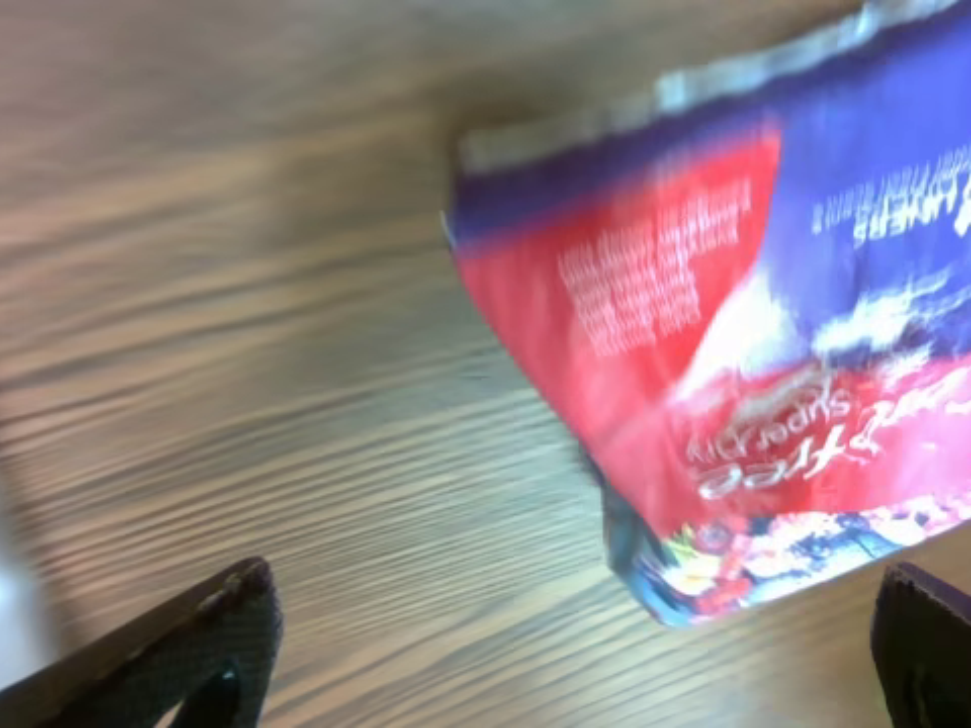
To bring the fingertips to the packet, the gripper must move 0.038 meters to the right, 0.040 meters up and 0.045 meters forward.
